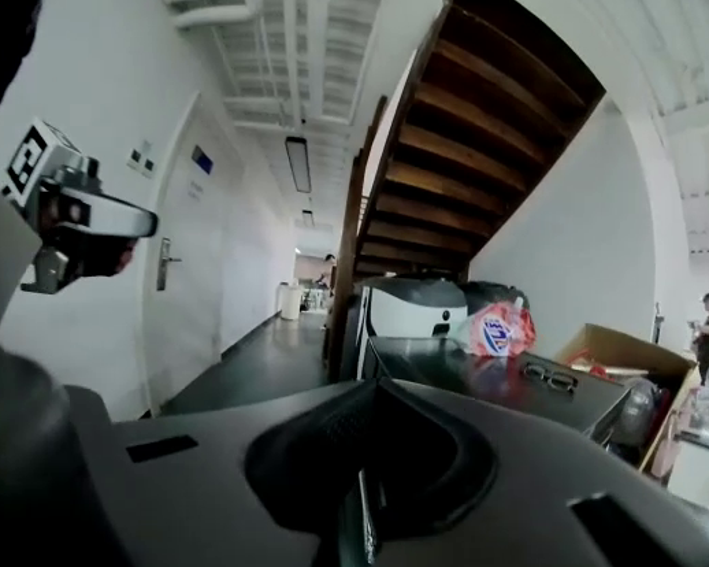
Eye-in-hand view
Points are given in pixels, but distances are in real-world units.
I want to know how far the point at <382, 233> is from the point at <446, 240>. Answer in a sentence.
The distance of the point at <382, 233> from the point at <446, 240> is about 0.68 metres.
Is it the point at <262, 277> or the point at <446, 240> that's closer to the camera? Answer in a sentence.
For the point at <262, 277> versus the point at <446, 240>, closer to the camera is the point at <446, 240>.
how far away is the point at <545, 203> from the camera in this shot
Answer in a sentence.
The distance between the lens and the point at <545, 203> is 1.14 metres.
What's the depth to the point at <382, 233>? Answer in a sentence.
Along the camera's viewing axis, the point at <382, 233> is 1.81 metres out.
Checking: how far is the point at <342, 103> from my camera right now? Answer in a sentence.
The z-distance from the camera to the point at <342, 103> is 1.50 metres.
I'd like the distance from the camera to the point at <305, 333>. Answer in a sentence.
From where the picture was taken, the point at <305, 333> is about 3.66 metres away.
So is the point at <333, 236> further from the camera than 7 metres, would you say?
No
